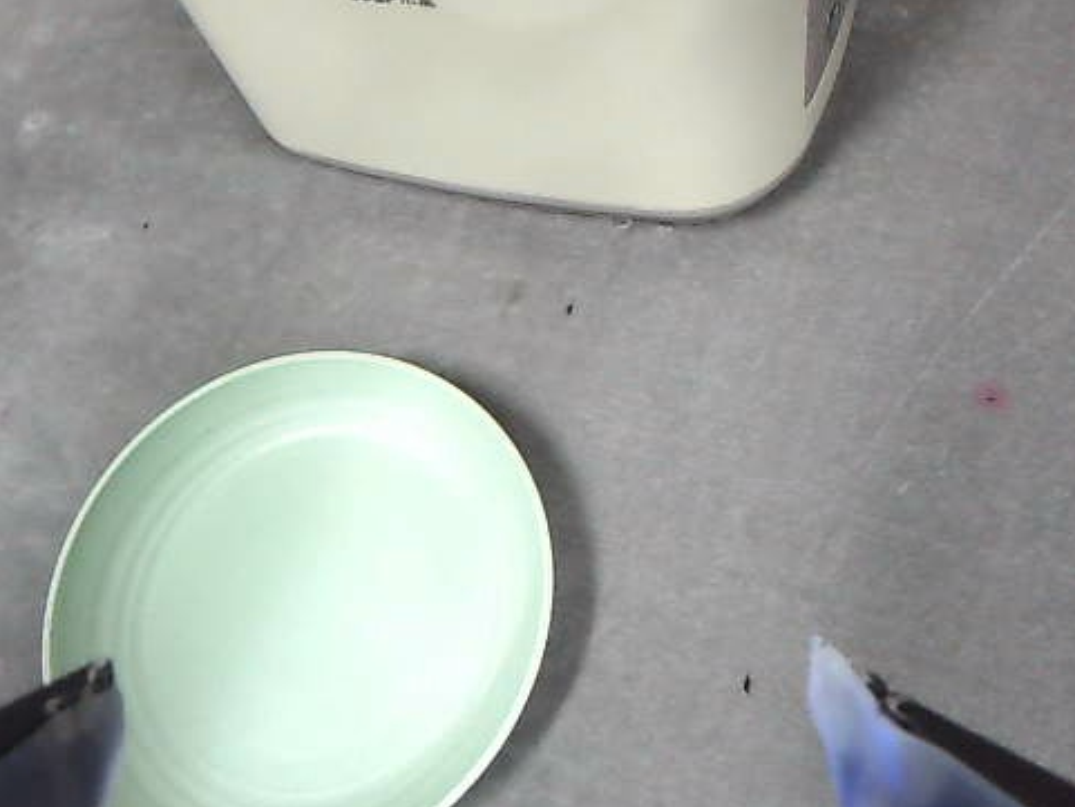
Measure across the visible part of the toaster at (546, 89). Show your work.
Physical size ≈ 23.3 cm
Edge pixels: (240, 89), (830, 89)
Apparent size = 830 - 240 = 590 px
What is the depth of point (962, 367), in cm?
36.0
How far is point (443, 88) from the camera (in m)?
0.361
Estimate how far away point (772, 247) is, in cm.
39.6
